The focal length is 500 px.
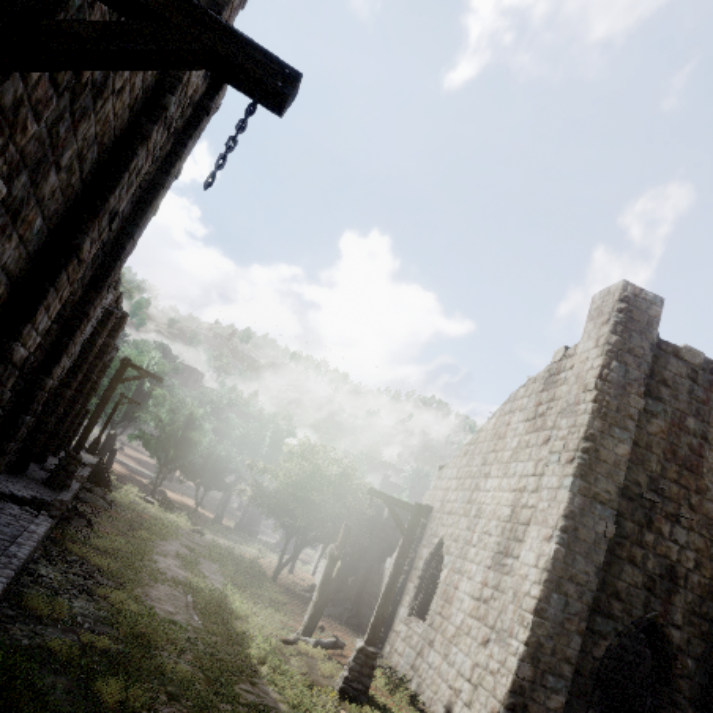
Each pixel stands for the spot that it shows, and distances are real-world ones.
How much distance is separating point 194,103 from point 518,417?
1368cm

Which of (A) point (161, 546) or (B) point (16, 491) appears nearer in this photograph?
(B) point (16, 491)

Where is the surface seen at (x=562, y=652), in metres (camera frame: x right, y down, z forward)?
(4.59, 6.64, 11.15)

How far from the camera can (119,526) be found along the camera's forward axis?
22.1 meters

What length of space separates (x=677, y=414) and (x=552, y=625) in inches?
260

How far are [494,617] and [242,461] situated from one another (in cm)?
6006

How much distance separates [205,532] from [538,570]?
27609 mm

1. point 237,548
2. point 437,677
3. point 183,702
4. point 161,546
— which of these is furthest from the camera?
point 237,548

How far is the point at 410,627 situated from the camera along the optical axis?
17.8m

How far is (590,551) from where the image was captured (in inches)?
467

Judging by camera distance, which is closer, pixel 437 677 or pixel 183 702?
pixel 183 702

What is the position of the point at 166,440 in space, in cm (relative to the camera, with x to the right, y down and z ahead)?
(-1662, 749, 4333)

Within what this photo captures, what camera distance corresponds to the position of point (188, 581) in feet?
55.9

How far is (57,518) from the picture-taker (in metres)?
13.8

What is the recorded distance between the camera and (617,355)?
13.3 m

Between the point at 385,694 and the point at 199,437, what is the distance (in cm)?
3295

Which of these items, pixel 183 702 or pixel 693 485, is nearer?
pixel 183 702

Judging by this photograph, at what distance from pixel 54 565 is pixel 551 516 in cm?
1239

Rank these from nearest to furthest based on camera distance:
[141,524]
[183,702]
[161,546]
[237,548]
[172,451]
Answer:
[183,702]
[161,546]
[141,524]
[237,548]
[172,451]

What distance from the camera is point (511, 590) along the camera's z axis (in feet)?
40.8

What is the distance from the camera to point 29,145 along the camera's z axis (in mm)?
5562

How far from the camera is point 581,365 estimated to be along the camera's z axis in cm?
1414

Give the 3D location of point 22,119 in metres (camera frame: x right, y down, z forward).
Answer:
(-2.99, -2.11, 4.53)
